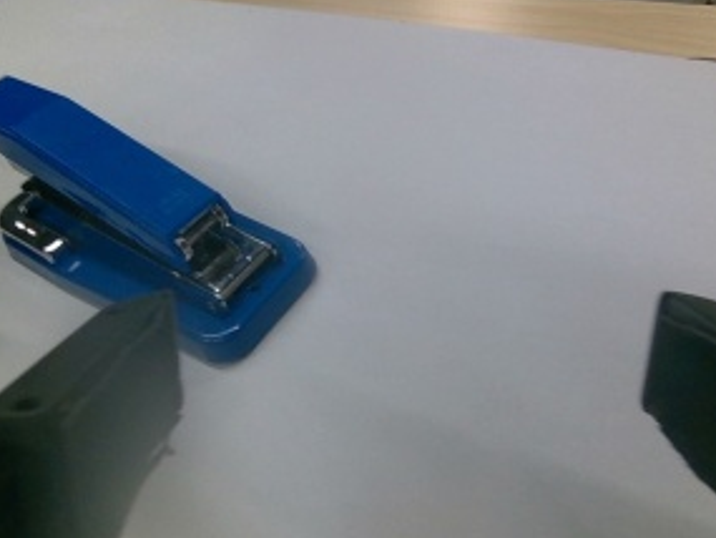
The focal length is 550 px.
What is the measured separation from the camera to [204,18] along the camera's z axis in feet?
1.186

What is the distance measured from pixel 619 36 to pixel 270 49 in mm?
194

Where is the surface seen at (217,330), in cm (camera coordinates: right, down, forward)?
(-4.2, 1.8, 16.2)

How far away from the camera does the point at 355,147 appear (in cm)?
23.3

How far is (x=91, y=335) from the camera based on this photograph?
77 mm

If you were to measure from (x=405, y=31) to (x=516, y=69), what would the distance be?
7.5 cm

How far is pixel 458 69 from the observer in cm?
26.2

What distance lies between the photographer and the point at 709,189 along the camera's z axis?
0.181 metres

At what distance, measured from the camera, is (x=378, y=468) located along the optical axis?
137 mm

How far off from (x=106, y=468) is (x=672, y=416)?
0.086 meters

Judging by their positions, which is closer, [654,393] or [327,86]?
[654,393]

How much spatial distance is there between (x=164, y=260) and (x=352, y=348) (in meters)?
0.064

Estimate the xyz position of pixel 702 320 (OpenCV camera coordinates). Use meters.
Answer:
(0.052, 0.008, 0.082)

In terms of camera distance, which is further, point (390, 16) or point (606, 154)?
point (390, 16)

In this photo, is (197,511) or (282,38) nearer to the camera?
(197,511)

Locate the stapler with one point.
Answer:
(136,212)

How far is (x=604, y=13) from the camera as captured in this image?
0.320 metres

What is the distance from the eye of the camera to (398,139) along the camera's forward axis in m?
0.231
